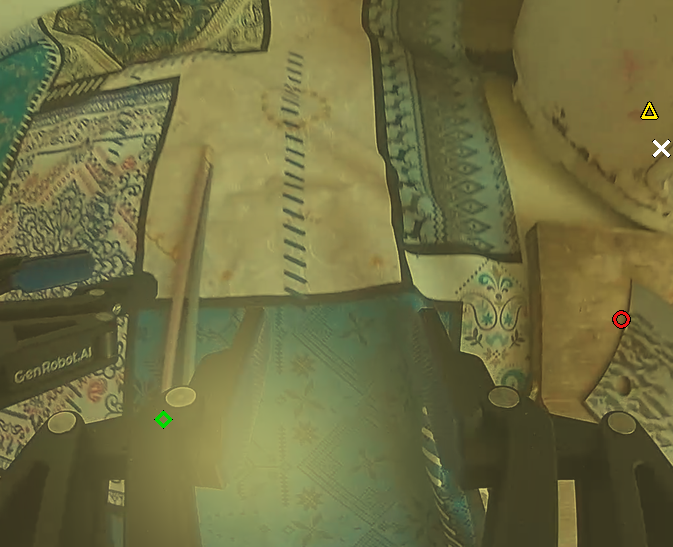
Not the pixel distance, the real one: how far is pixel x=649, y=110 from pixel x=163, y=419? 23.4cm
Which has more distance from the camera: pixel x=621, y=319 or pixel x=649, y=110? pixel x=621, y=319
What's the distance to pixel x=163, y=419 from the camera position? 7.3cm
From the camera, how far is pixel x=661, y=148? 15.7cm
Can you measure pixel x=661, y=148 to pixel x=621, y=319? 10.1cm
